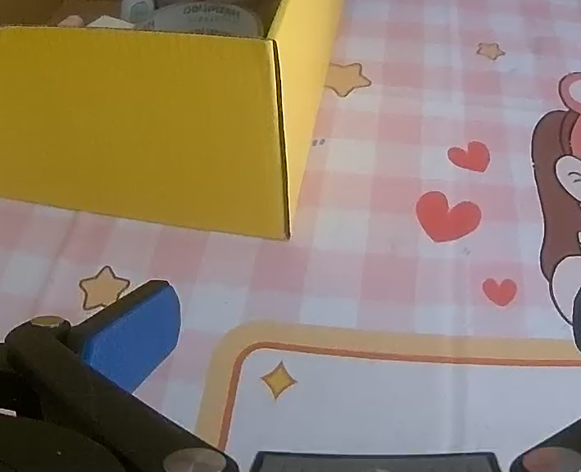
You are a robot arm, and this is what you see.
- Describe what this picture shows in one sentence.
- A yellow box with some items inside sits on a pink and white checked surface decorated with hearts, stars and a cartoon character, with parts of a dark gripper at the bottom.
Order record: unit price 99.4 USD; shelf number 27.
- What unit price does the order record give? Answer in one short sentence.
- The unit price is 99.4 USD.
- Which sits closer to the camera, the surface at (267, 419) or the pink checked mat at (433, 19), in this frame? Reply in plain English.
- The closer one is the surface at (267, 419).
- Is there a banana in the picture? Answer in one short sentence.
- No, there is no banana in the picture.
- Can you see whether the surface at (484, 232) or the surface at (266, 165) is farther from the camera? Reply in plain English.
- The surface at (484, 232) is the more distant one.
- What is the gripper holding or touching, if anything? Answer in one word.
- Nothing
